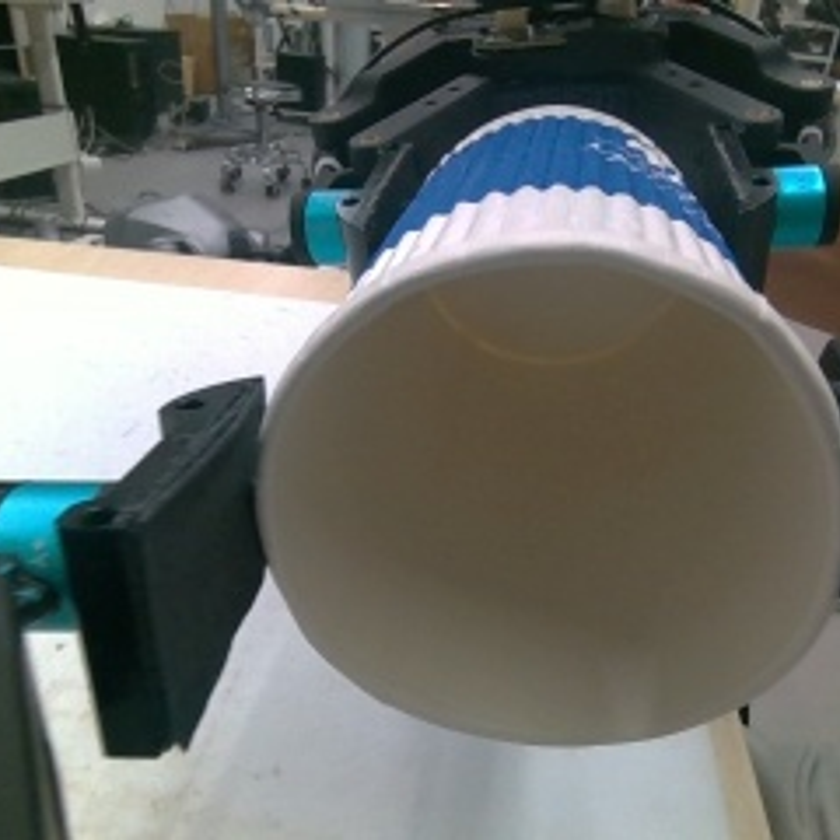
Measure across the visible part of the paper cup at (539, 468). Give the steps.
True size ≈ 6.4 cm
Endpoints: (307, 636), (767, 305)
Size in the image = √((767 - 307)² + (636 - 305)²) = 567 px
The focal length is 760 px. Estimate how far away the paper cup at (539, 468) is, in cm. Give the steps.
Distance from the camera = focal length × true size / size in the image = 760 × 6.4 / 567 = 8.6 cm
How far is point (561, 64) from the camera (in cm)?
18.1
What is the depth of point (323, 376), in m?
0.088
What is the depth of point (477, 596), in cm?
9.5
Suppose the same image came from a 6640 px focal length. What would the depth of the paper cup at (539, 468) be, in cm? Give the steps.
Distance from the camera = focal length × true size / size in the image = 6640 × 6.4 / 567 = 74.9 cm
